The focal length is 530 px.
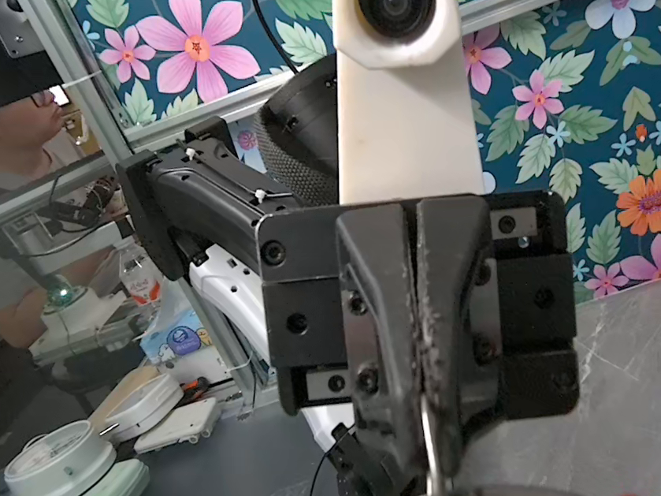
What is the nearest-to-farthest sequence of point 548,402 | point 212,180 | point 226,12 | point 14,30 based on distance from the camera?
point 548,402 < point 212,180 < point 226,12 < point 14,30

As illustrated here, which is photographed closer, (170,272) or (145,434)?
(170,272)

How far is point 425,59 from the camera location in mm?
154

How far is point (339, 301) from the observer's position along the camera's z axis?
0.173m

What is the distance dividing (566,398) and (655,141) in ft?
2.076

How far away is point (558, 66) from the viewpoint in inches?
24.82

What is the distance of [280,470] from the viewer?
0.679 meters

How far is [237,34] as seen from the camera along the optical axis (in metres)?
0.670

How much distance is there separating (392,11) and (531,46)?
0.557 meters

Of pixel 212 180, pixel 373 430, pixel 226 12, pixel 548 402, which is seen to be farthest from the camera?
pixel 226 12

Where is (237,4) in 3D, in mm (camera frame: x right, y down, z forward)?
(-103, -274, 655)

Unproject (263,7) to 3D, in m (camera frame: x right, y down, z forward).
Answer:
(-0.073, -0.272, 0.654)

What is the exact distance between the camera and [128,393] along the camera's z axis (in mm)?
908

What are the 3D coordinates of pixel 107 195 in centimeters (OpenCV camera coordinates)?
(-31.1, -7.5, 84.8)

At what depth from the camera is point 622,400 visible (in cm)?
52.8

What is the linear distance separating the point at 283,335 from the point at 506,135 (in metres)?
0.585

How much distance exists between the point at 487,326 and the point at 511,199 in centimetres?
4.3

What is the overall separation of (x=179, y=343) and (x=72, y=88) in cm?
38.4

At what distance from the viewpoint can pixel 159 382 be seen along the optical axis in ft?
2.845

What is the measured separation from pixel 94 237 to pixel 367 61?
784 mm

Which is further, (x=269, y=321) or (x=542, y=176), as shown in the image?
(x=542, y=176)

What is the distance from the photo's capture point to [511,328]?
17.0cm

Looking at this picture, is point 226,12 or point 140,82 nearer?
point 226,12
